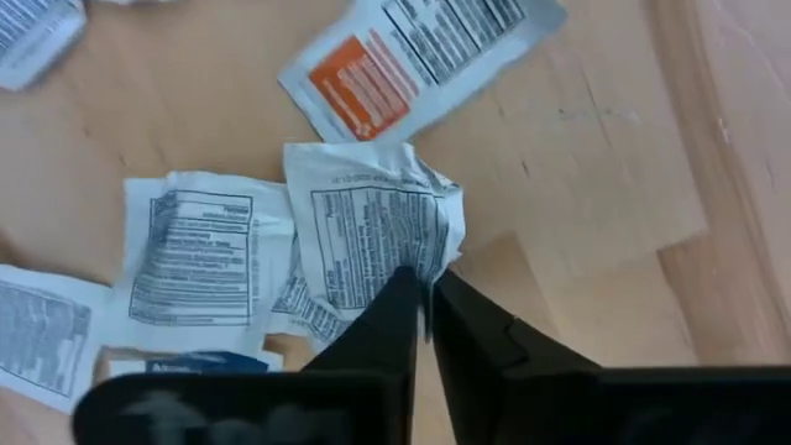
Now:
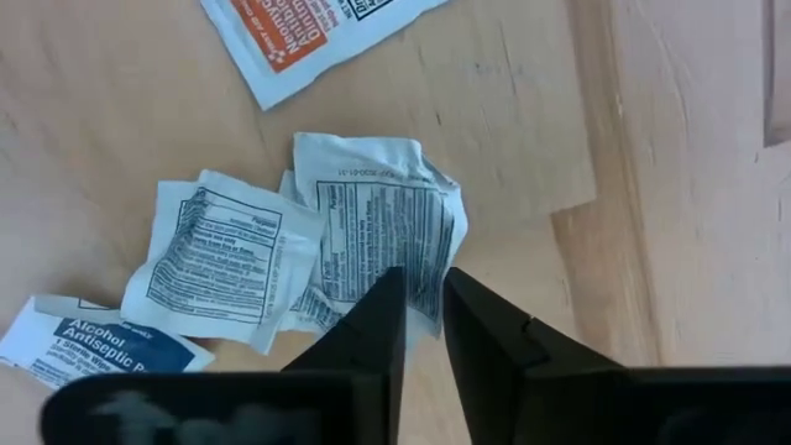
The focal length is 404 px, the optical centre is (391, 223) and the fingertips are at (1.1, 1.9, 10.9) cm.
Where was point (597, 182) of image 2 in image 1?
[707, 213]
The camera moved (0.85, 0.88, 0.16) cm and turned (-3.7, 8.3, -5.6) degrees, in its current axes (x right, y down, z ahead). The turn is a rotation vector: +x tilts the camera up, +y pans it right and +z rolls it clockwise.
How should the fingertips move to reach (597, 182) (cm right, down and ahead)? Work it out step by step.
In image 1: (707, 213)
Lens distortion: small
Corrected for the turn = (707, 213) rotated by (3.7, -8.3, 5.6) degrees = (623, 214)
Parallax in y = 214 − 182 = 32 px
Pixels from centre = 214 − 223 = -9 px
Depth = (focal length × move down − pixels from centre × move ahead) / parallax = (404 × 0.88 − (-9) × 0.16) / 32 = (355.52 − (-1.44)) / 32 = 356.96 / 32 = 11.2 cm
Right of the camera = (x − centre x) × depth / focal length = (597 − 391) × 11.2 / 404 = 5.7 cm
Down from the camera = (y − centre y) × depth / focal length = (182 − 223) × 11.2 / 404 = -1.1 cm
Offset = (right, down, depth) − fingertips = (5.7, -1.1, 11.2) − (1.1, 1.9, 10.9) = (4.6, -3.0, 0.3) cm
Between the fingers? no
